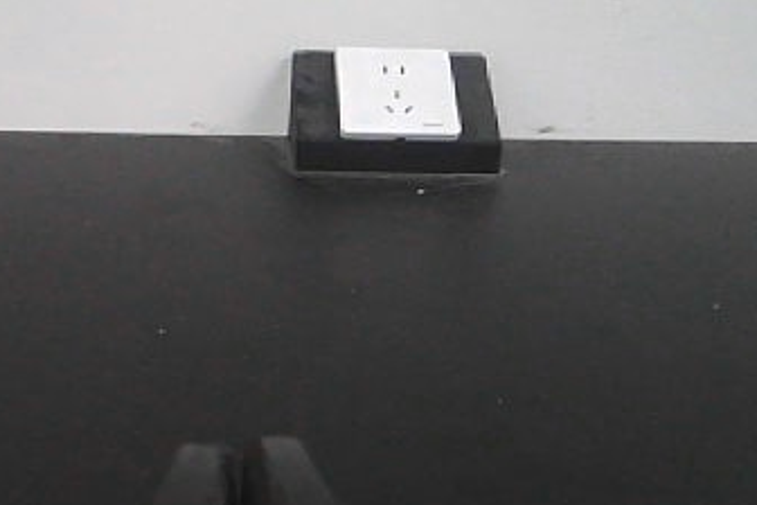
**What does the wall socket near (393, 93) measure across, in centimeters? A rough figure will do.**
8 centimeters

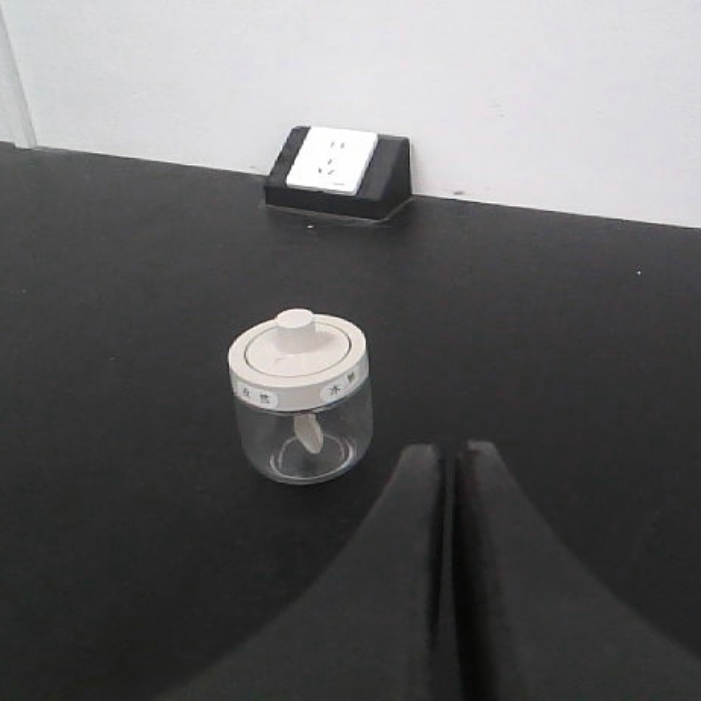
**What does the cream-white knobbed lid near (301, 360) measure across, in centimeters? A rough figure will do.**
8 centimeters

